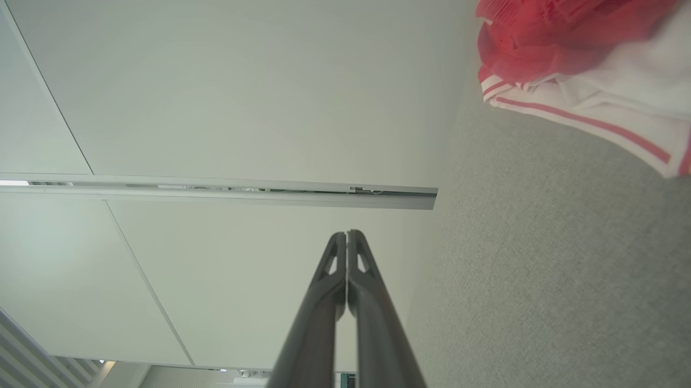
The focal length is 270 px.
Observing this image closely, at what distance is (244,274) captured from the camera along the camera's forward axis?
2.908ft

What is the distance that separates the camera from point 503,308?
200 millimetres

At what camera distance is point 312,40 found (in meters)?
0.55

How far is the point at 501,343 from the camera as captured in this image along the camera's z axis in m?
0.20

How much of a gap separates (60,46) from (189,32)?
0.996ft

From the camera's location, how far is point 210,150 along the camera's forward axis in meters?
0.68

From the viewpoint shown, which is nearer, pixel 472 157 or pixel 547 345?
pixel 547 345

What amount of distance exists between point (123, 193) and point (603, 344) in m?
0.97

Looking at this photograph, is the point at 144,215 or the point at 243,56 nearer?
the point at 243,56

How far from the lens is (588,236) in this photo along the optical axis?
0.14 m

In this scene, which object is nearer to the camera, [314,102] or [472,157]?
[472,157]

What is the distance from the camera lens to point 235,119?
640 mm

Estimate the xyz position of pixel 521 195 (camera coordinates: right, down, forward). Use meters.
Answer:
(0.126, -0.014, 0.189)

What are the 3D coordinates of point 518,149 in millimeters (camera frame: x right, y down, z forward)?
(128, -50, 196)

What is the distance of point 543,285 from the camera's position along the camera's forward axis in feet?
0.54

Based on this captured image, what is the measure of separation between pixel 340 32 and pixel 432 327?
22.73 inches

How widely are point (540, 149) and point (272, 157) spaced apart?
0.62m
